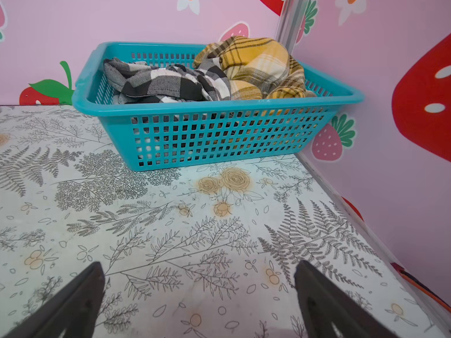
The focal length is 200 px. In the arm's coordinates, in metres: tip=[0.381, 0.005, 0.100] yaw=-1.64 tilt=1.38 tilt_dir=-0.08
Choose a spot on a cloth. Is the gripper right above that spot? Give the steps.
Cloth: pixel (143, 83)
Going straight down, the gripper lands at: (188, 332)
Offset right in the picture: about -0.069 m
Offset up in the picture: about 0.205 m
Picture right, in the arm's axes = (cos(yaw), sin(yaw)) = (cos(-1.64), sin(-1.64)) = (-0.069, -0.998)
Picture up, in the arm's axes = (-sin(yaw), cos(yaw)) = (0.998, -0.069)
Move = offset right * picture right + offset up * picture up = -0.069 * (-0.069, -0.998) + 0.205 * (0.998, -0.069) = (0.209, 0.055) m
New position = tip + move = (0.381, 0.005) + (0.209, 0.055) = (0.590, 0.060) m
Distance to move = sqrt(0.209^2 + 0.055^2) = 0.216 m
Lined up (within 0.02 m)? 0.216 >= 0.02, so no
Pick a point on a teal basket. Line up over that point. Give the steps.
Teal basket: pixel (178, 134)
Going straight down, the gripper lands at: (188, 332)
Offset right in the picture: about -0.022 m
Offset up in the picture: about 0.153 m
Picture right, in the arm's axes = (cos(yaw), sin(yaw)) = (cos(-1.64), sin(-1.64)) = (-0.069, -0.998)
Picture up, in the arm's axes = (-sin(yaw), cos(yaw)) = (0.998, -0.069)
Move = offset right * picture right + offset up * picture up = -0.022 * (-0.069, -0.998) + 0.153 * (0.998, -0.069) = (0.154, 0.011) m
New position = tip + move = (0.381, 0.005) + (0.154, 0.011) = (0.535, 0.016) m
Distance to move = sqrt(0.154^2 + 0.011^2) = 0.154 m
Lined up already (within 0.02 m)? 0.154 >= 0.02, so no
